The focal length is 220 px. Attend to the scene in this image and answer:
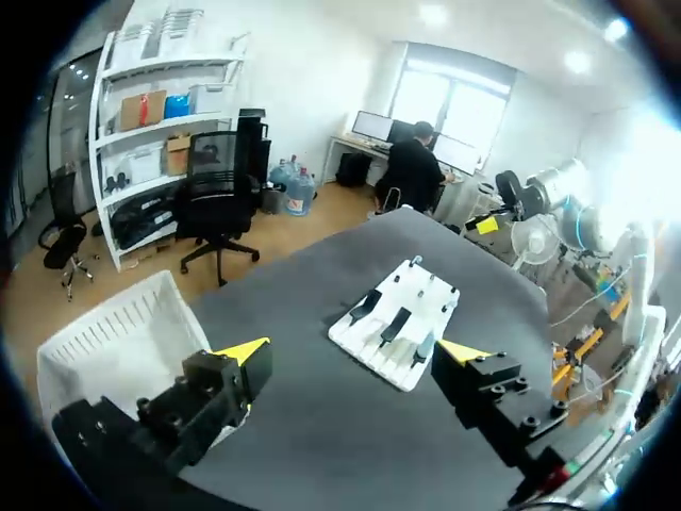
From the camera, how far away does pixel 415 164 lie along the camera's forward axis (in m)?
1.698

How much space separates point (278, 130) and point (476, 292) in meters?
2.409

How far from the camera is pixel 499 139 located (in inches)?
76.47

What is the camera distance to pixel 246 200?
137.0 cm

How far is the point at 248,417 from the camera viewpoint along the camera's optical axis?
0.201 metres

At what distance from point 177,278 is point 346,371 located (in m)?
1.474

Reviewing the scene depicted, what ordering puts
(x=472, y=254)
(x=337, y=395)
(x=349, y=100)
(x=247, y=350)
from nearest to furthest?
1. (x=247, y=350)
2. (x=337, y=395)
3. (x=472, y=254)
4. (x=349, y=100)

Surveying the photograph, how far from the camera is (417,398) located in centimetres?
26.9

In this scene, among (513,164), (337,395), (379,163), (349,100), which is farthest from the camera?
(379,163)

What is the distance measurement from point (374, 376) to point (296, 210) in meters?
2.024

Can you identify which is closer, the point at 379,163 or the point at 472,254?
the point at 472,254

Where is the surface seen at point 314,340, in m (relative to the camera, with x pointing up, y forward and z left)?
(-0.121, 0.321, 0.055)

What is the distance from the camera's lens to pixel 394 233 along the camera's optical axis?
658 millimetres

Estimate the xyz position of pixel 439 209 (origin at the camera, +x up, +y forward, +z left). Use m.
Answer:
(0.644, 2.614, -1.124)

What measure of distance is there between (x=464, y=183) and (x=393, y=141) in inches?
39.99

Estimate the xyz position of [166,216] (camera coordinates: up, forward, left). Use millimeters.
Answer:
(340, 1280, 1430)

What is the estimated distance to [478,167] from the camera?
2.251 meters

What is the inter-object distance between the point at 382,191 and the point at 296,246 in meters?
0.920

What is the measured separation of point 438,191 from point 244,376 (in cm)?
226.4

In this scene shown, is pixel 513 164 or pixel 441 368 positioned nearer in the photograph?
pixel 441 368

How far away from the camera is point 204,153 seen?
117.2cm

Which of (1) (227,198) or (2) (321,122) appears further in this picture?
(2) (321,122)

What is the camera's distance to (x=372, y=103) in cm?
271.7
